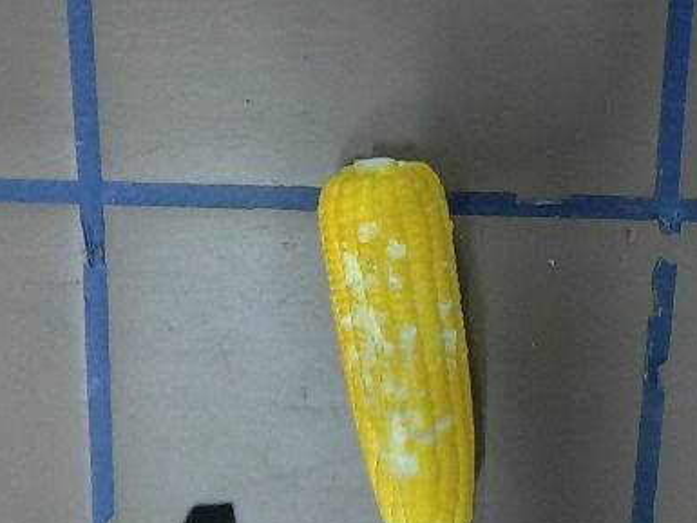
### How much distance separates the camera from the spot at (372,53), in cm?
32.9 cm.

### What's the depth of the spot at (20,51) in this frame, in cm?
34.1 cm.

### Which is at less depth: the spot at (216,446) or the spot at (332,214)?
The spot at (332,214).

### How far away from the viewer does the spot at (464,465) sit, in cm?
32.9 cm.

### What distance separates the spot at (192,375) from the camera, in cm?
36.9 cm.

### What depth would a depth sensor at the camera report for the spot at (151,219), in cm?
35.4 cm.

